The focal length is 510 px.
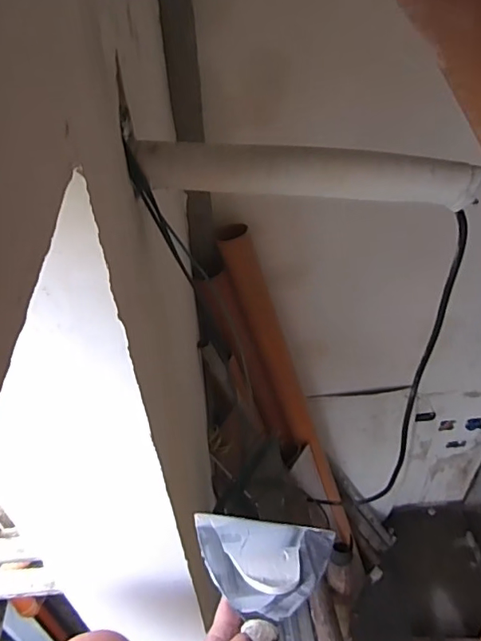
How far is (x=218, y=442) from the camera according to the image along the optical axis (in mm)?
1527

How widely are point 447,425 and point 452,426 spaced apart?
0.032 meters

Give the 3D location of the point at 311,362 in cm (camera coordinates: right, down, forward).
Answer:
(25.7, 15.1, 188.3)

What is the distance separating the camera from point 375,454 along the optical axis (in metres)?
2.266

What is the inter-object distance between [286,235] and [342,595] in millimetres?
969

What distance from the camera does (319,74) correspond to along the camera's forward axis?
3.971ft

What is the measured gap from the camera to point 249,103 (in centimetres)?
129.8

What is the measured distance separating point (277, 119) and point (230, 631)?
115.6 cm

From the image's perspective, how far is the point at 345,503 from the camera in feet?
8.344

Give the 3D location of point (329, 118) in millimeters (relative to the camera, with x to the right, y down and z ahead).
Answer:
(219, -499, 1255)

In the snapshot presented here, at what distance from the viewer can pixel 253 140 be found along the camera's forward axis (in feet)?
4.399

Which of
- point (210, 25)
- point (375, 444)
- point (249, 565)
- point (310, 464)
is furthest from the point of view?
point (375, 444)

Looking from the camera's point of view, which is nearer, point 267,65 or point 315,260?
point 267,65

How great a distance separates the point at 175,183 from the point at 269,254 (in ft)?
3.726

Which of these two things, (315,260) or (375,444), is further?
(375,444)

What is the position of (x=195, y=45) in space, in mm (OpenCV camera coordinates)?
(-111, -670, 1215)

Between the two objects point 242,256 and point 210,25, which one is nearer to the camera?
point 210,25

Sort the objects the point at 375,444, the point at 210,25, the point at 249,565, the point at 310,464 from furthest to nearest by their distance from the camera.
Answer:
the point at 375,444 > the point at 310,464 > the point at 210,25 > the point at 249,565

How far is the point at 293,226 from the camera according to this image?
1559 millimetres

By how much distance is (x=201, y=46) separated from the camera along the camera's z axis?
123.0cm

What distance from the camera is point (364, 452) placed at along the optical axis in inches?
89.75

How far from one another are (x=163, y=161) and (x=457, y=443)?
251.7 cm

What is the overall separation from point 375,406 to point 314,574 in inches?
65.98
